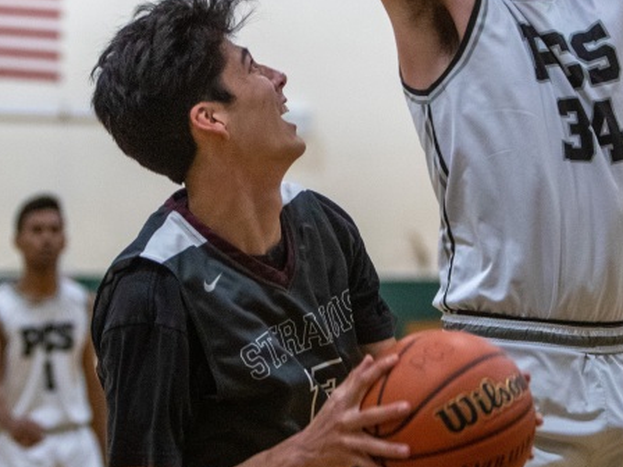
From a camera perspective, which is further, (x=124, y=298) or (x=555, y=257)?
(x=555, y=257)

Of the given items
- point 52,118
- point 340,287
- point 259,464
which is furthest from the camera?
point 52,118

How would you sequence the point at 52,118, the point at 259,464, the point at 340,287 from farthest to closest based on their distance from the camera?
the point at 52,118, the point at 340,287, the point at 259,464

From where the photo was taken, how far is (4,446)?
7663 mm

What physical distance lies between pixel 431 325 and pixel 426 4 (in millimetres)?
16121

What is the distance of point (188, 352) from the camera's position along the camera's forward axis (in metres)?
2.92

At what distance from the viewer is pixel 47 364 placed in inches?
306

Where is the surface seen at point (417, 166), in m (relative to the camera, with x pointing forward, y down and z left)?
(22.01, -0.91, -1.44)

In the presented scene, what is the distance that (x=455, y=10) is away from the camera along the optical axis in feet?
11.5

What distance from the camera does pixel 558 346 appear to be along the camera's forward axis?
3468mm

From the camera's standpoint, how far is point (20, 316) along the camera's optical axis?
25.6 ft

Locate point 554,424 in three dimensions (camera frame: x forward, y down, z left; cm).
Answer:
(344, 40, -51)

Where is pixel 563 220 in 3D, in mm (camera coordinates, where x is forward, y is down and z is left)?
(3442, -28, -534)

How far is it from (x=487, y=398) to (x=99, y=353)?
71 centimetres

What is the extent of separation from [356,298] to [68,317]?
4721 mm

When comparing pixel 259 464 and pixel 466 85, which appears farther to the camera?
pixel 466 85

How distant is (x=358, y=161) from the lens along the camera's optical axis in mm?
21795

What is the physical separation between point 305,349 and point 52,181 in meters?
18.3

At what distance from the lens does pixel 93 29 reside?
831 inches

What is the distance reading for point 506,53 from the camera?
3489 millimetres

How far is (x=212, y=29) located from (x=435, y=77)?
25.2 inches

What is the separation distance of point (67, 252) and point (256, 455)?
18.2 meters

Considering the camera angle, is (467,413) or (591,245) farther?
(591,245)
